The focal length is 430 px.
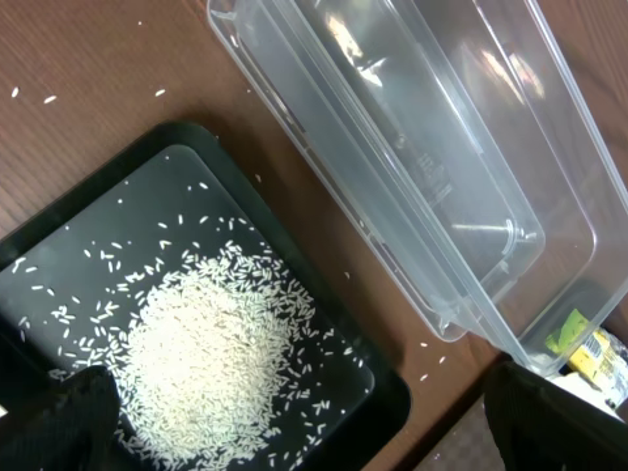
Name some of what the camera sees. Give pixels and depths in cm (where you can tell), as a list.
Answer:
- clear tub (450, 170)
- black tray (391, 406): 33.3 cm

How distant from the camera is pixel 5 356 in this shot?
252mm

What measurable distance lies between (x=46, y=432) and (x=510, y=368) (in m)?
0.09

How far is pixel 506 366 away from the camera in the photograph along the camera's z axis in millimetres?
89

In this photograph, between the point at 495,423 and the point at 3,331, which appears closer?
the point at 495,423

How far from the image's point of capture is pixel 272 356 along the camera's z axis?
1.039 ft

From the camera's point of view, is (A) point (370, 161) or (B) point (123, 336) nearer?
(A) point (370, 161)

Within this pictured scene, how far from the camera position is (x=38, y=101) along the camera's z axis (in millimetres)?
254

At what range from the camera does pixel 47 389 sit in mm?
263

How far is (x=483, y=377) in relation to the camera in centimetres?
39.2

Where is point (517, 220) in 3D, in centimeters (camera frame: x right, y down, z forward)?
(18.0, -1.3, 38.2)

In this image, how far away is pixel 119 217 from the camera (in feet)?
0.90

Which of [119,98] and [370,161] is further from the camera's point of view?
[119,98]

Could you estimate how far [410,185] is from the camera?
0.23 m

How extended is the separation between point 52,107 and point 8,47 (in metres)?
0.04

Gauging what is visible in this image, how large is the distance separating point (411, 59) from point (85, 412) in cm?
32.9

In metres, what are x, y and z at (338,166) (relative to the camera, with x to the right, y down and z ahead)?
(0.018, -0.051, 0.315)

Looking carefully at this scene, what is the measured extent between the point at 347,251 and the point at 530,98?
0.542 ft
